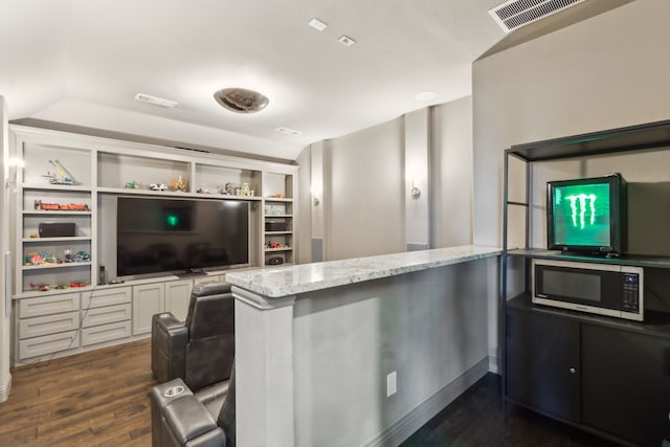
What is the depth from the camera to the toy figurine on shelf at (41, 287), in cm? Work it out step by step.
Edge pixels: (29, 286), (50, 287)
Real size across the view ≈ 23.9 cm
Apparent size = √((50 − 29)² + (287 − 286)²) = 21 px
Focal length ≈ 310 px
Distance from the camera = focal length × real size ÷ apparent size = 310 × 23.9 ÷ 21 = 352.8 cm
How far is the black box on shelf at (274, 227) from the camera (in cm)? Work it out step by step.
Edge pixels: (264, 226), (287, 226)
Real size across the view ≈ 40.8 cm
Apparent size = 287 − 264 = 23 px
Distance from the camera = focal length × real size ÷ apparent size = 310 × 40.8 ÷ 23 = 549.9 cm
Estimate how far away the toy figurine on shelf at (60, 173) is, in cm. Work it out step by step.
Edge pixels: (48, 160), (77, 184)
Real size across the view ≈ 44.4 cm
Apparent size = √((77 − 48)² + (184 − 160)²) = 38 px
Distance from the camera = focal length × real size ÷ apparent size = 310 × 44.4 ÷ 38 = 362.2 cm
